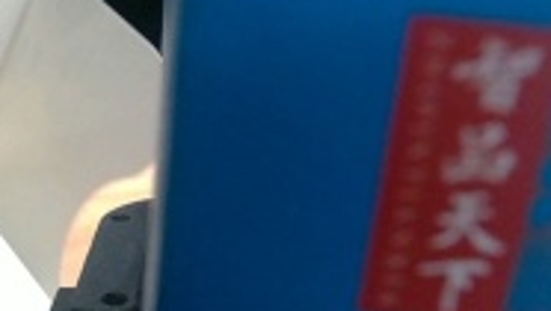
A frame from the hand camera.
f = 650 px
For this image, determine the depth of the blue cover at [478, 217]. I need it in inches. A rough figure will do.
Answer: 2 in
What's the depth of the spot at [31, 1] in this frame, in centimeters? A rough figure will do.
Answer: 38 cm
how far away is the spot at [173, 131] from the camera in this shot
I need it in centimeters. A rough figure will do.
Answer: 5 cm
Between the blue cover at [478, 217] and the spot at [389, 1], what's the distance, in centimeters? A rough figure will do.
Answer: 2 cm
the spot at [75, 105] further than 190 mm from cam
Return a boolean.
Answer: True
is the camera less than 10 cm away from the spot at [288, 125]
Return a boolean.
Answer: True
